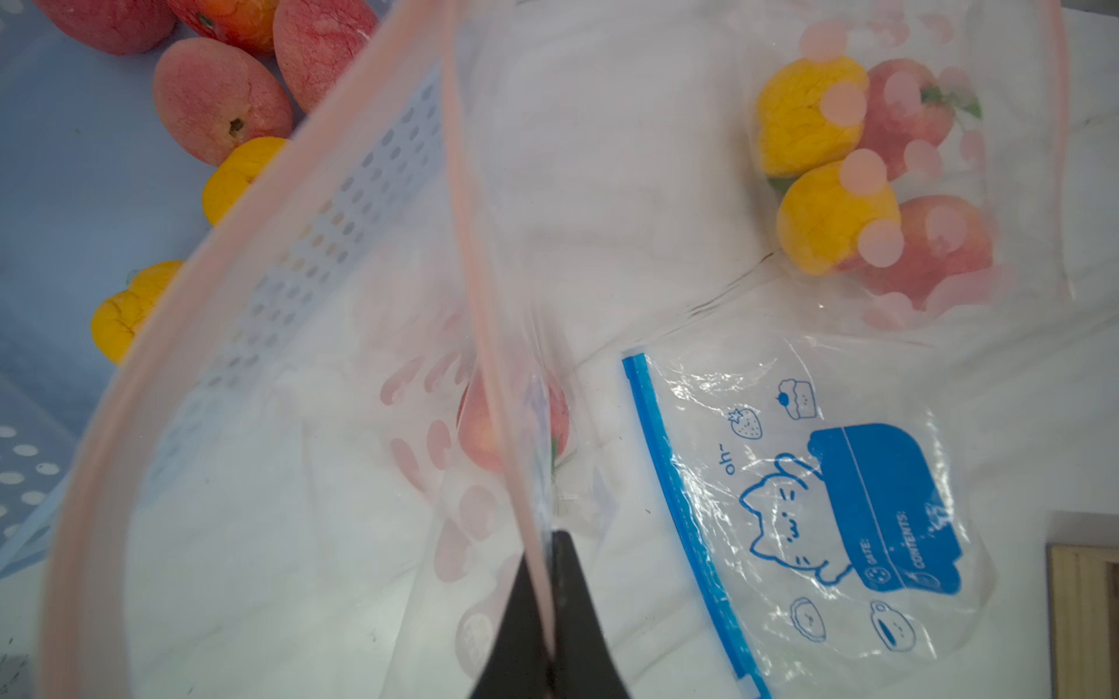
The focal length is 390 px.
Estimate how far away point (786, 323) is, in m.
0.275
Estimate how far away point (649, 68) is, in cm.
28.3
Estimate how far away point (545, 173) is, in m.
0.268
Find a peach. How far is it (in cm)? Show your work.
Position in the image: (223, 103)
Edges: (161, 119), (270, 73)
Size in pixels = sqrt((270 - 161)^2 + (119 - 73)^2) = 118 px
Real size ≈ 6.0 cm
Distance from the camera = focal length * real size / size in pixels = 390 * 6.0 / 118 = 19.8 cm
